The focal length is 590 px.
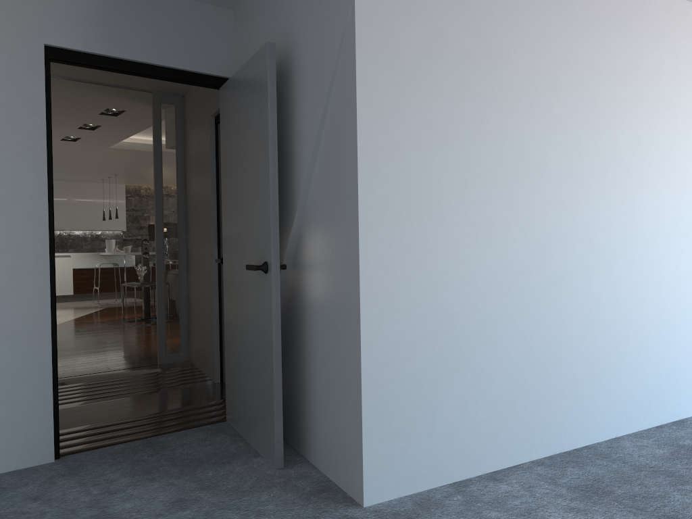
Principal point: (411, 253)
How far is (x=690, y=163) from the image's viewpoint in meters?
3.58

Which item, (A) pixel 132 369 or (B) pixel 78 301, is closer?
(A) pixel 132 369

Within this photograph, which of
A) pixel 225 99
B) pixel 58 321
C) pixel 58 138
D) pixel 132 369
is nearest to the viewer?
pixel 225 99

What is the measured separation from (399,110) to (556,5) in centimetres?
112

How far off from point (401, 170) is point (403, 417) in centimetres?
104

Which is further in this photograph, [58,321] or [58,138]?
[58,321]

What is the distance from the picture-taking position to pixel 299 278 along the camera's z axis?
9.88 feet

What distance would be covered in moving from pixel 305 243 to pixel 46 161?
1.37m

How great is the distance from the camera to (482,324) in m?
2.73

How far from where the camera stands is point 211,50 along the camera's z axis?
3.52 metres

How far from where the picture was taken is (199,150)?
5047 millimetres

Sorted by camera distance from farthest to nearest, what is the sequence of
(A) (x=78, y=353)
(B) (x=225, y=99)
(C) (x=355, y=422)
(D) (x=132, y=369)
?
(A) (x=78, y=353)
(D) (x=132, y=369)
(B) (x=225, y=99)
(C) (x=355, y=422)

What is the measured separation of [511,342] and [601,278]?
0.70 m

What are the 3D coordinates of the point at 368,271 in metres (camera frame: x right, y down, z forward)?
(-0.17, 0.07, 2.42)

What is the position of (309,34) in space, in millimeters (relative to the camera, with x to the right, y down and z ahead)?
(-470, -1012, 2741)

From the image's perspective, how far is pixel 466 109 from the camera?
2684 mm

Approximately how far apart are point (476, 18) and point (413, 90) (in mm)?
511

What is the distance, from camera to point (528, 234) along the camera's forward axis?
2886mm

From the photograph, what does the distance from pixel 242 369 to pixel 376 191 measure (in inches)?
57.6

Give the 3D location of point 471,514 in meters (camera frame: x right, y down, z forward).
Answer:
(0.23, 1.03, 2.34)

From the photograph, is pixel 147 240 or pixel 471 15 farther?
pixel 147 240

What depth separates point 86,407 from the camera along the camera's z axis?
4.00 meters

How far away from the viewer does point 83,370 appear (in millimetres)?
5237
